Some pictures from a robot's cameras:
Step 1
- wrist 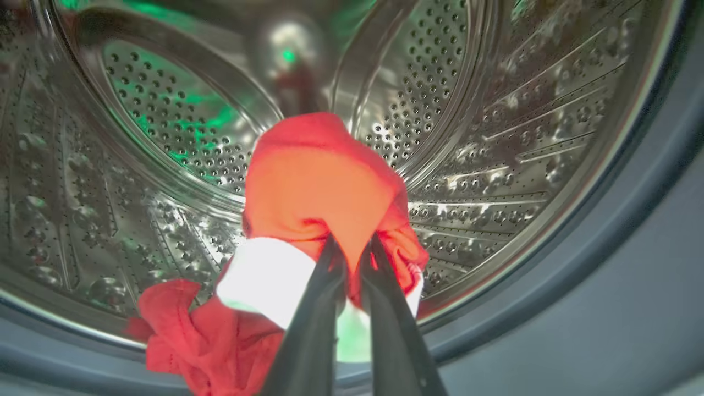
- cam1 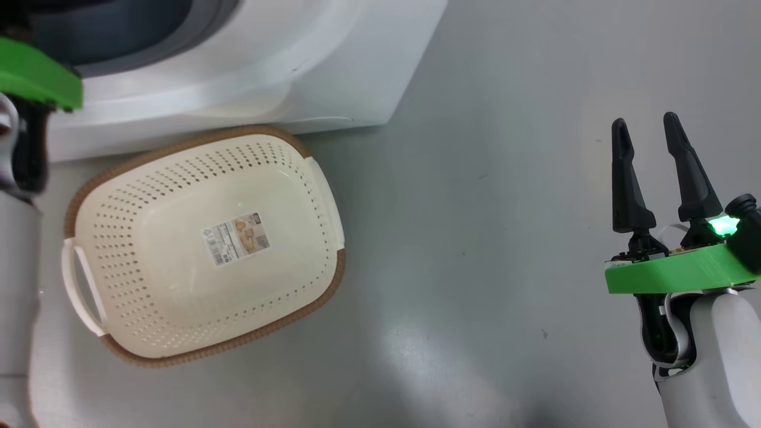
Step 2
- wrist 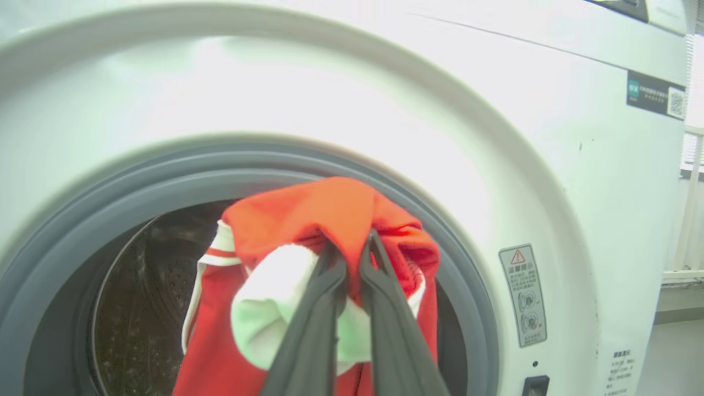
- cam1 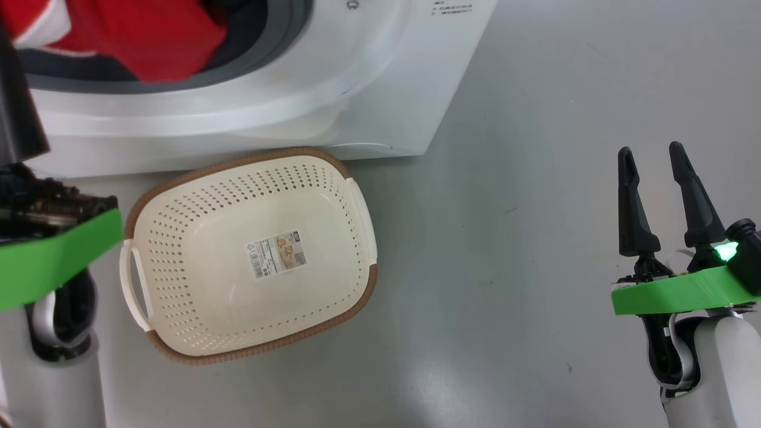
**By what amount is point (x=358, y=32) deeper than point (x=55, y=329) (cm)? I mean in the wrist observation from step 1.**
approximately 16.3 centimetres

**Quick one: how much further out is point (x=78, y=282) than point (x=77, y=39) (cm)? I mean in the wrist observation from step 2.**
approximately 3.1 centimetres

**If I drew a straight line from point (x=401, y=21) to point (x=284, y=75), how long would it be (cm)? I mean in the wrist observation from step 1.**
approximately 15.0 centimetres

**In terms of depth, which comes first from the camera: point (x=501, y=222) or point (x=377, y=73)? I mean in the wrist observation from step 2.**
point (x=377, y=73)

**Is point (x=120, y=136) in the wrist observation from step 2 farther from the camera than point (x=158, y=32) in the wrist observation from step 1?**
nope

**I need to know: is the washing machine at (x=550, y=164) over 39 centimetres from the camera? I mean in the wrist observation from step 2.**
nope

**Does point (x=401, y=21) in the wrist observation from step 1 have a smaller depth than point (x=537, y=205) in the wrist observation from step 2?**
nope

